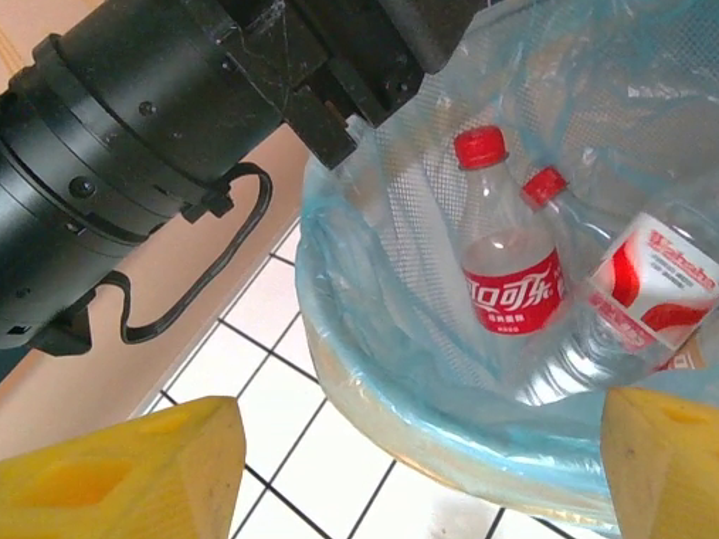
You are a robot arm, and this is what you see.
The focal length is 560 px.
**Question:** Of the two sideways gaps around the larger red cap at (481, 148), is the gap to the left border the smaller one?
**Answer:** no

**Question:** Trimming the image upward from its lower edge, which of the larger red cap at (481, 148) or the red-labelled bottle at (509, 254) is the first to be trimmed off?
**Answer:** the red-labelled bottle

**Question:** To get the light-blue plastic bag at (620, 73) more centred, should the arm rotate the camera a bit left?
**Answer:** no

